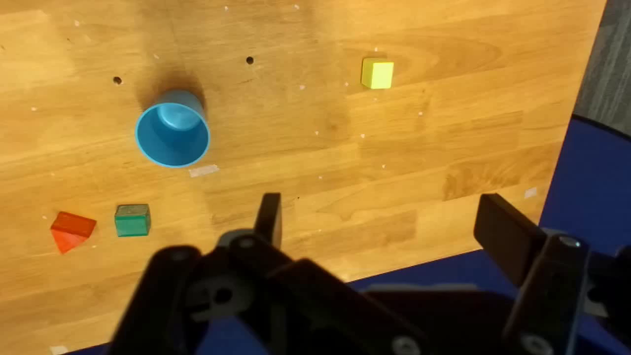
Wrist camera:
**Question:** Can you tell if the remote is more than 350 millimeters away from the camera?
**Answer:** Not found.

**Question:** What distance separates the spot at (173, 94) from the camera? I need it in millimetres. Digits only.
**Answer:** 441

**Question:** What distance is the small bright-yellow cube-like block from the camera at? I need it in millimetres. Digits only.
**Answer:** 492

**Question:** camera to the spot at (328, 187) longer than camera to the spot at (119, 103)?
**Answer:** Yes.

